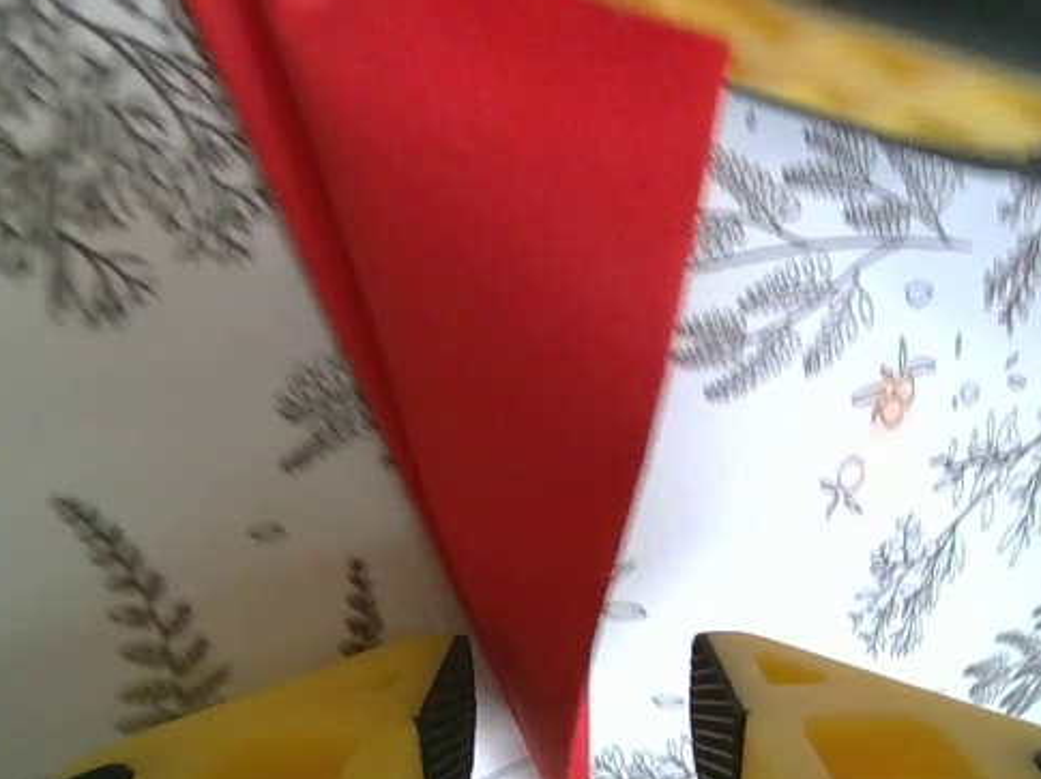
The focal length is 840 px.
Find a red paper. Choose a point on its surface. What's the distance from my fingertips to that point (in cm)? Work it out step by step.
Where the fingertips would meet: at (583, 667), depth ~ 9.4 cm
Red paper: at (481, 140), depth ~ 7.4 cm
Forward = object depth - fingertip depth = 7.4 - 9.4 = -2.0 cm
Right of the fingertips ~ -0.9 cm
Down from the fingertips ~ -5.4 cm
Total distance = sqrt(forward**2 + right**2 + down**2) = sqrt((-2.0)**2 + (-0.9)**2 + (-5.4)**2) = 5.8 cm
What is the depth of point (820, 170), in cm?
11.7
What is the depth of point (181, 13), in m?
0.073
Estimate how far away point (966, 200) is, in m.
0.135
